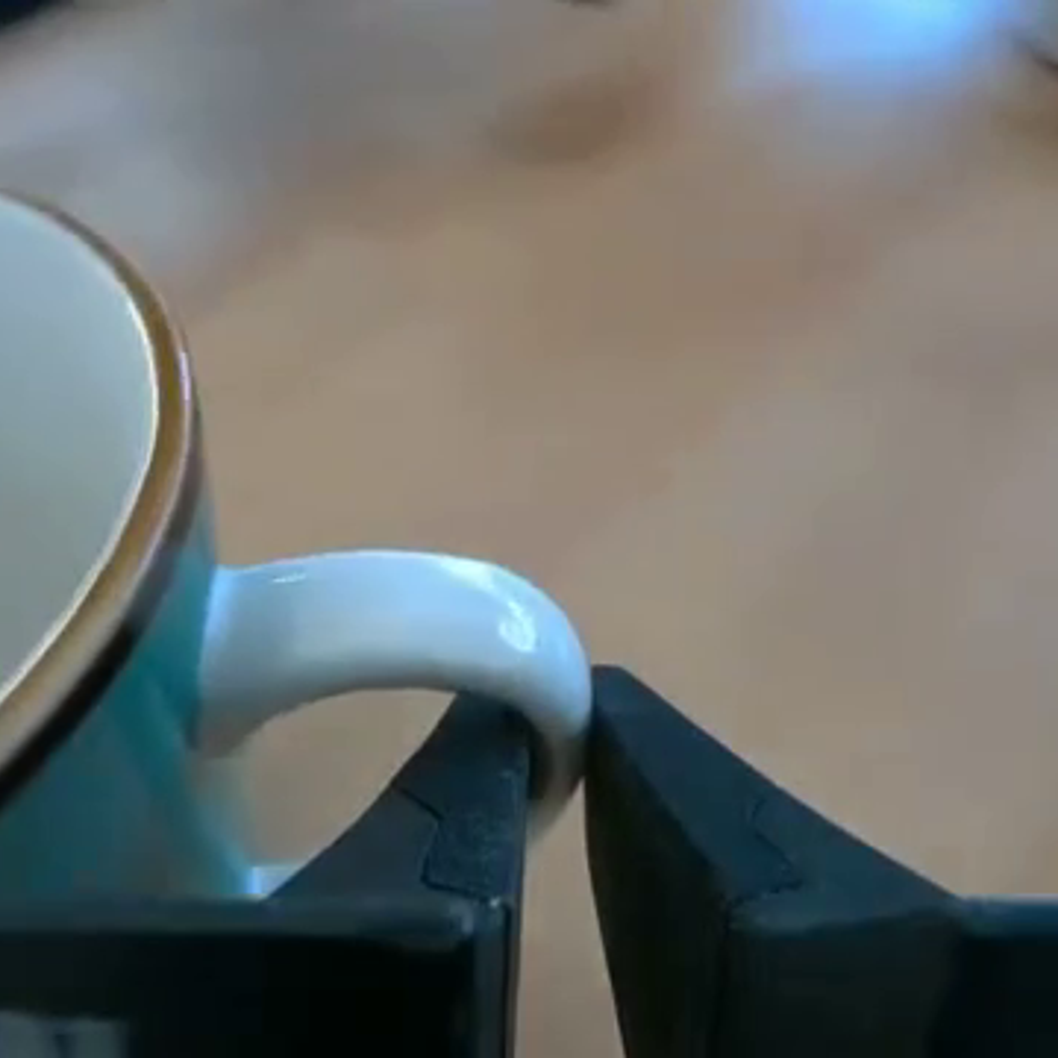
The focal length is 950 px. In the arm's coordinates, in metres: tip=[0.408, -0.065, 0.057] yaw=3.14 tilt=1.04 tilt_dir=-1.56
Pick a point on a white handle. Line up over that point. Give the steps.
White handle: pixel (342, 621)
Going straight down, the gripper lands at: (546, 706)
Error right in the picture ≈ -0.020 m
Error up in the picture ≈ -0.004 m
Picture right, in the arm's axes = (cos(yaw), sin(yaw)) = (cos(3.14), sin(3.14)) = (-1.000, 0.002)
Picture up, in the arm's axes = (-sin(yaw), cos(yaw)) = (-0.002, -1.000)
Move = error right × picture right + error up × picture up = -0.020 × (-1.000, 0.002) + (-0.004) × (-0.002, -1.000) = (0.020, 0.004) m
New position = tip + move = (0.408, -0.065) + (0.020, 0.004) = (0.428, -0.061) m
Length of the move = √(0.020² + 0.004²) = 0.02040 m
Lined up to begin with (within 0.02 m)? 0.02040 ≥ 0.02, so no
